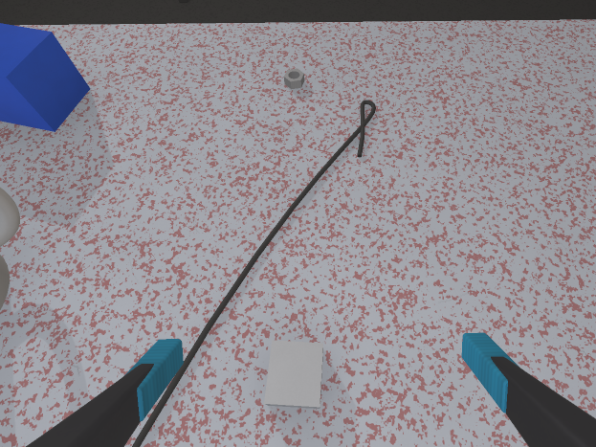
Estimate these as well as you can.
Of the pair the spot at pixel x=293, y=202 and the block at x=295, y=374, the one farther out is the spot at pixel x=293, y=202.
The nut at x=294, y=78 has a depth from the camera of 32.1 cm.
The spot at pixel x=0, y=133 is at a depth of 31.7 cm.
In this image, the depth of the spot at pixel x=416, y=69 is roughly 33.3 cm.
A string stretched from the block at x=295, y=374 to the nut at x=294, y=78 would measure 24.4 cm.
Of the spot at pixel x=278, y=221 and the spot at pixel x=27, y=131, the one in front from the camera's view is the spot at pixel x=278, y=221.
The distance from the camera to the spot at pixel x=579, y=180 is 26.2 cm.
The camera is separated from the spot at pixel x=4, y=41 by 29.0 cm.
